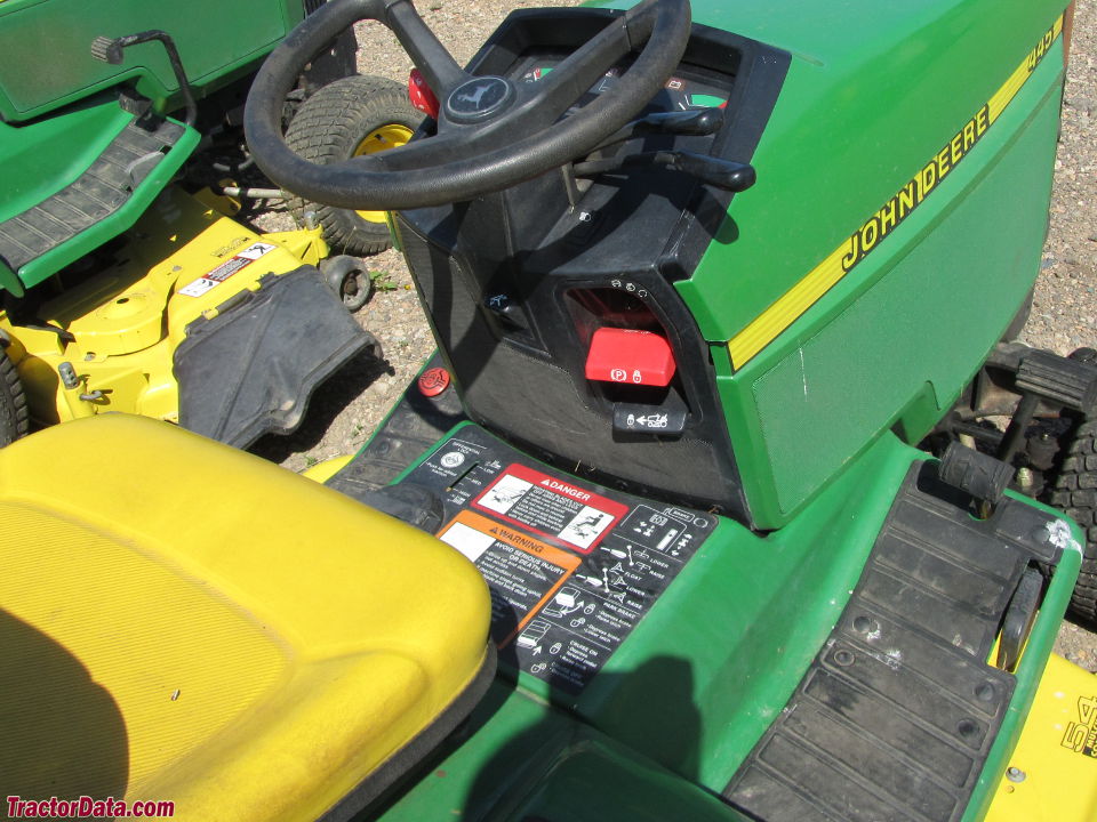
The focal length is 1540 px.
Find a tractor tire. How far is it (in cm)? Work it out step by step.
Location: (343, 139)
Endpoints: (341, 249), (359, 75)
Size in pixels = sqrt((359 - 341)^2 + (249 - 75)^2) = 175 px
True size: about 24.2 cm
Distance = focal length * true size / size in pixels = 1540 * 24.2 / 175 = 213.0 cm
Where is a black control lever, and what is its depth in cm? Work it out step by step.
Location: (677, 162)
Endpoints: (576, 164), (754, 174)
Size in pixels = sqrt((754 - 576)^2 + (174 - 164)^2) = 178 px
True size: about 12.2 cm
Distance = focal length * true size / size in pixels = 1540 * 12.2 / 178 = 105.6 cm
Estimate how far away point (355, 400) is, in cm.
198.6
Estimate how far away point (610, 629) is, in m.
1.164
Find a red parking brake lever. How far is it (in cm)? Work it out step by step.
Location: (630, 357)
Endpoints: (587, 353), (674, 363)
Size in pixels = sqrt((674 - 587)^2 + (363 - 353)^2) = 88 px
True size: about 6.6 cm
Distance = focal length * true size / size in pixels = 1540 * 6.6 / 88 = 115.5 cm
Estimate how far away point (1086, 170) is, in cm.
227.5
